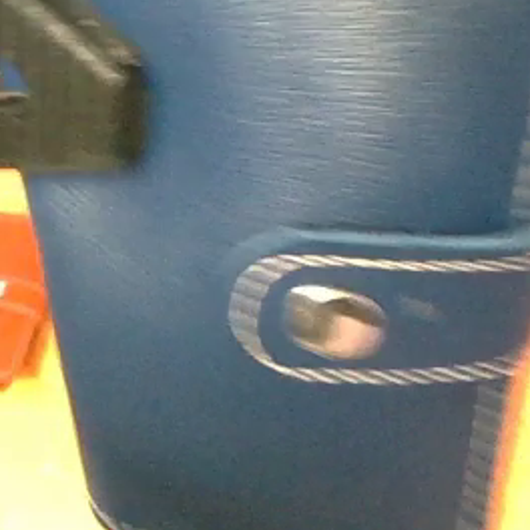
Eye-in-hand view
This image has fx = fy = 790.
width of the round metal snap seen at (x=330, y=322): 12 mm
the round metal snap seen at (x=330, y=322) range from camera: 91 mm
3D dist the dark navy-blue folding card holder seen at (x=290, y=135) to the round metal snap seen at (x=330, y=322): 22 mm
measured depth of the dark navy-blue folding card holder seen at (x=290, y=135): 87 mm
